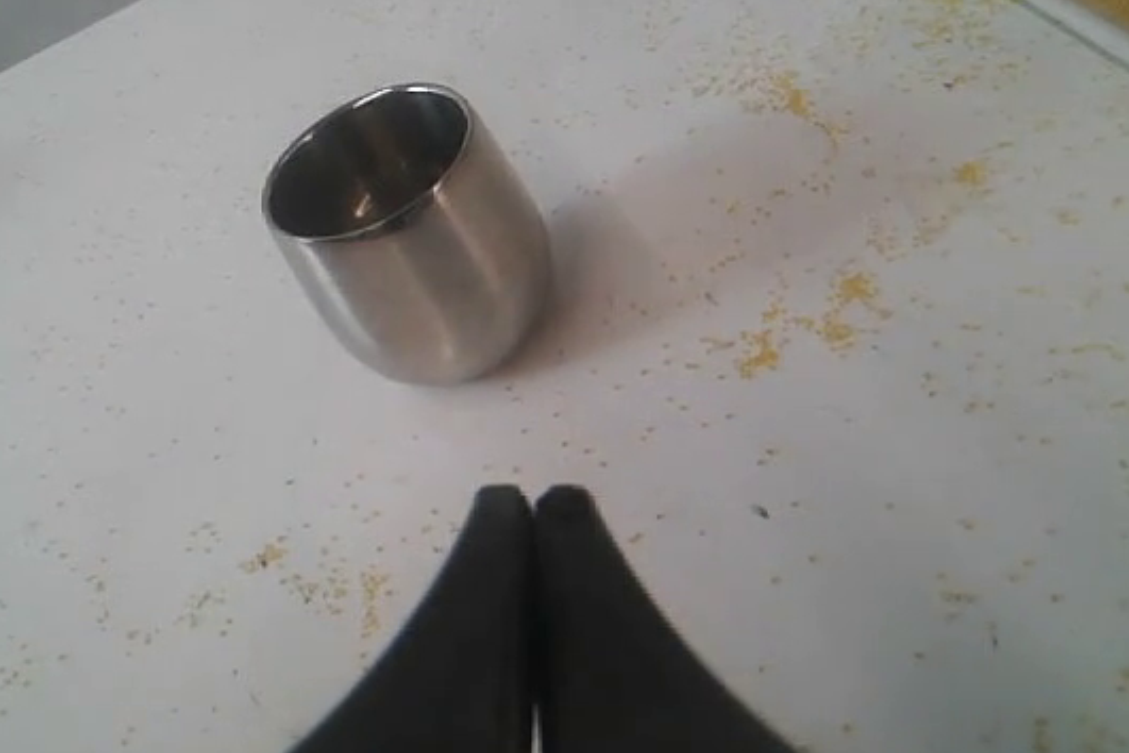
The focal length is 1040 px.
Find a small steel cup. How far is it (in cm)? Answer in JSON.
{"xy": [405, 224], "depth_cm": 27.8}
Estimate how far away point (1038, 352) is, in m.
0.266
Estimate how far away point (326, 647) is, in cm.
28.1
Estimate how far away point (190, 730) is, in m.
0.280
